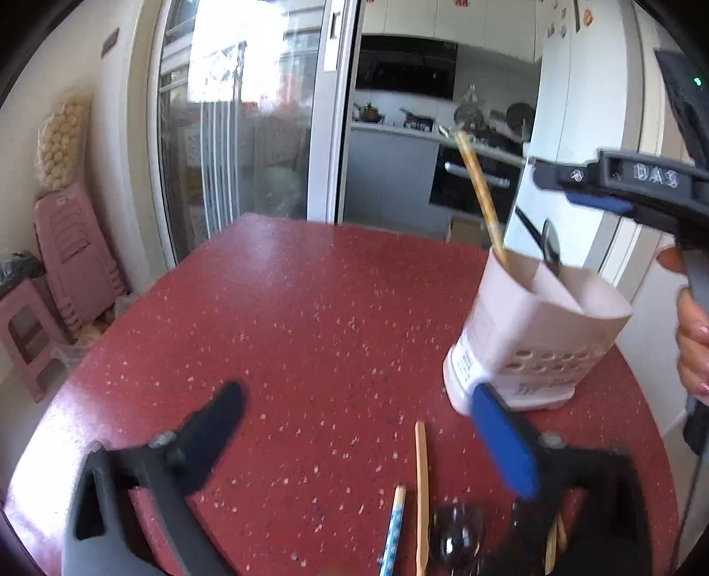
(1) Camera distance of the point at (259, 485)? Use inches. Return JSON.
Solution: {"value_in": 6.2}
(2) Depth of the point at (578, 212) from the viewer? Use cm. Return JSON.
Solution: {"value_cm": 54.8}
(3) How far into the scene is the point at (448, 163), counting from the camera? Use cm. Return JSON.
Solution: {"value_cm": 160.0}
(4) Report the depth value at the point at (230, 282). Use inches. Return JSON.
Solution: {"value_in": 14.1}
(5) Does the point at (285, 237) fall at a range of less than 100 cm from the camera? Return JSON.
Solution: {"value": true}
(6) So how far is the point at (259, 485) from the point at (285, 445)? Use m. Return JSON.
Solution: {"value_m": 0.040}
